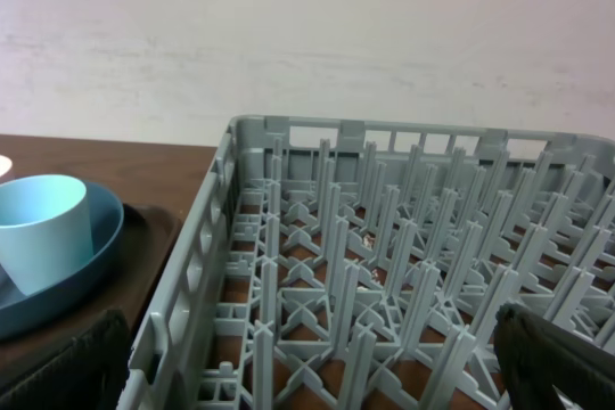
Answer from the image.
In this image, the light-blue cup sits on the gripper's left.
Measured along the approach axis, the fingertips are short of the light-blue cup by 16 centimetres.
